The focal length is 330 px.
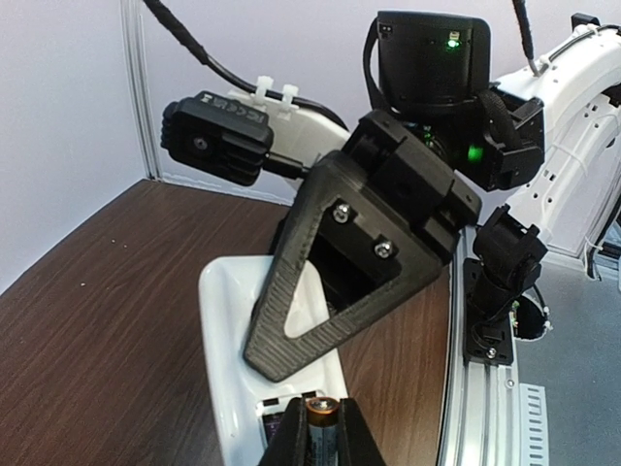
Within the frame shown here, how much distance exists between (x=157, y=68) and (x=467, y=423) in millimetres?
853

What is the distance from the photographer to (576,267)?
49.9 cm

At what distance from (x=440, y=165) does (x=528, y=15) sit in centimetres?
47.9

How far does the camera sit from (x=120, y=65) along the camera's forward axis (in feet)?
1.882

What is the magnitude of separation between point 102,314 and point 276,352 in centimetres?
41.8

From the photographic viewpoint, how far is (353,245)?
0.409 feet

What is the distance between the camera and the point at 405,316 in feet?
1.375

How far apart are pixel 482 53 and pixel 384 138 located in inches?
4.17

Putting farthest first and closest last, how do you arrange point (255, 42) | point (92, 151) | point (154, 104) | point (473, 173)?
point (154, 104) → point (92, 151) → point (255, 42) → point (473, 173)

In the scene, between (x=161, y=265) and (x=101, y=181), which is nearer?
(x=161, y=265)

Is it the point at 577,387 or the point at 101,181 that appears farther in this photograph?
the point at 101,181

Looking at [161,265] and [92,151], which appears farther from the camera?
[92,151]

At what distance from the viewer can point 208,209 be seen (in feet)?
1.994

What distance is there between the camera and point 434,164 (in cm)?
12.2

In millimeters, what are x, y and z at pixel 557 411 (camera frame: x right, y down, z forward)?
(290, 205, 288)

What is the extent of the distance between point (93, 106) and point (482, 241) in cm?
75.7

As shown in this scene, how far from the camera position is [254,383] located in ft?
0.320

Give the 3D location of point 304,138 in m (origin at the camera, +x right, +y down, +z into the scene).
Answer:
(-0.007, -0.051, 0.154)

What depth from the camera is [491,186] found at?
0.201 m

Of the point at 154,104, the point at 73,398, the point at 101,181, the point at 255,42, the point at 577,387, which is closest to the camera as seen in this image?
the point at 73,398

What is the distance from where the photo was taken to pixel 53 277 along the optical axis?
433 millimetres

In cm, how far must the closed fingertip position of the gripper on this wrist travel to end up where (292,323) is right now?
3.2

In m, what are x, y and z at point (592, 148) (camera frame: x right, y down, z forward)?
(0.303, -0.105, 0.264)

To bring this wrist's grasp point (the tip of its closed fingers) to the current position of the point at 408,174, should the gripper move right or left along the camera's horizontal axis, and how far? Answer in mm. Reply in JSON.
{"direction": "right", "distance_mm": 33}

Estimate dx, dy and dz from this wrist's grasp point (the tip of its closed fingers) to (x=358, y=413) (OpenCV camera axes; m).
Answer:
(0.010, -0.006, -0.012)

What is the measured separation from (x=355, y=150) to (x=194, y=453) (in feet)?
1.022

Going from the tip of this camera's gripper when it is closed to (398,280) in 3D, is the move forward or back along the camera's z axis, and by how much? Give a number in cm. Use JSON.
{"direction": "forward", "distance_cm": 2.4}
